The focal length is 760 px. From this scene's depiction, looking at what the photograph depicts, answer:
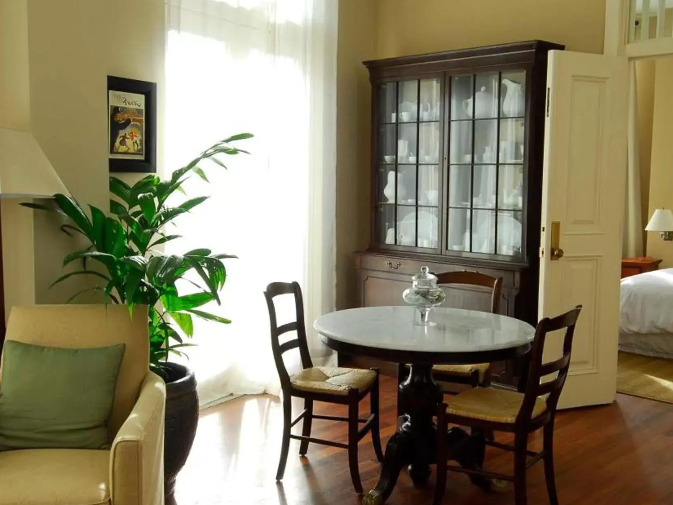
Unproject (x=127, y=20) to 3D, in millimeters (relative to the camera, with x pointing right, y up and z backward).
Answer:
(-1076, 1196, -3917)

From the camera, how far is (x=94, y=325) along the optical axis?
282cm

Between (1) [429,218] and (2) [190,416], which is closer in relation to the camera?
(2) [190,416]

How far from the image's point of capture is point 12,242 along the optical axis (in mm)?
3350

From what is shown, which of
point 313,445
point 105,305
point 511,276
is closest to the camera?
point 105,305

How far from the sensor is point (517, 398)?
10.4ft

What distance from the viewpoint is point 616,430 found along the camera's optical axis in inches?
165

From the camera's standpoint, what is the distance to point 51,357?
2.68 m

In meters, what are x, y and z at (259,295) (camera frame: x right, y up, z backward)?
(-0.48, -0.27, -4.75)

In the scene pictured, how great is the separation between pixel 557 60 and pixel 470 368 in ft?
6.04

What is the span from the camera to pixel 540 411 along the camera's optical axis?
311 cm

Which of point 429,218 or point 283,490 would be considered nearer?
point 283,490

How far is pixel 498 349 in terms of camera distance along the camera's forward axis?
2940 millimetres

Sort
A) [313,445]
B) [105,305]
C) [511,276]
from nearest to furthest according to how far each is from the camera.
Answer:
[105,305] < [313,445] < [511,276]

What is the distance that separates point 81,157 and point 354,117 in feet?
8.36

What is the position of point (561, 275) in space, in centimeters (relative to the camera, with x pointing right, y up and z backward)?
(131, -13, -442)

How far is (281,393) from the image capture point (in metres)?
4.78

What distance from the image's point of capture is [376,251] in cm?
543

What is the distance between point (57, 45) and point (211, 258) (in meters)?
1.19

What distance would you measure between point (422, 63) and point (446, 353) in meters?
2.75

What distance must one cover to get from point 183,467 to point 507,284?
7.39ft

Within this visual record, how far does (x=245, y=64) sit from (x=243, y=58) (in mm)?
37

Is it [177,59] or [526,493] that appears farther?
[177,59]
